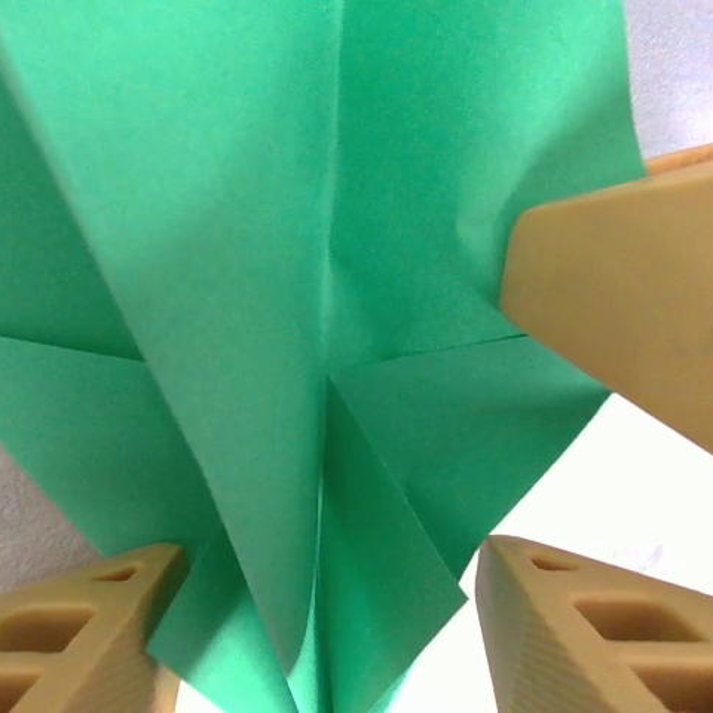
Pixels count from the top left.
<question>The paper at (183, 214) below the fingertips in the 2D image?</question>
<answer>No.</answer>
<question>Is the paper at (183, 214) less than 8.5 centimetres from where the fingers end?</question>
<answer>Yes.</answer>
